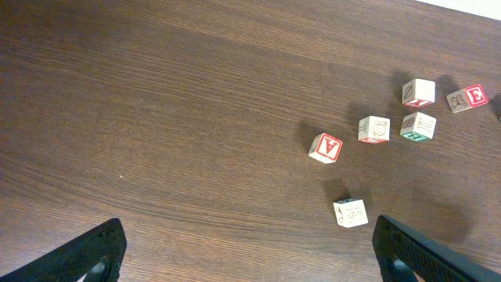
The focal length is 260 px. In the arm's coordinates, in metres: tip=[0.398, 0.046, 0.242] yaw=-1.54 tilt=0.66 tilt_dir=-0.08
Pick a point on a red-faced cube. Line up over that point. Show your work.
Red-faced cube: pixel (468, 98)
Going straight down, the gripper lands at: (233, 203)
Offset right in the picture ~ 0.340 m
Offset up in the picture ~ 0.153 m
Picture right, in the arm's axes = (cos(yaw), sin(yaw)) = (cos(-1.54), sin(-1.54)) = (0.031, -1.000)
Picture up, in the arm's axes = (-sin(yaw), cos(yaw)) = (1.000, 0.031)
Move = offset right * picture right + offset up * picture up = 0.340 * (0.031, -1.000) + 0.153 * (1.000, 0.031) = (0.164, -0.335) m
Target = tip + move = (0.398, 0.046) + (0.164, -0.335) = (0.562, -0.289) m
Length of the move = sqrt(0.164**2 + (-0.335)**2) = 0.373 m
Lined up before the move (within 0.02 m)? 0.373 >= 0.02, so no
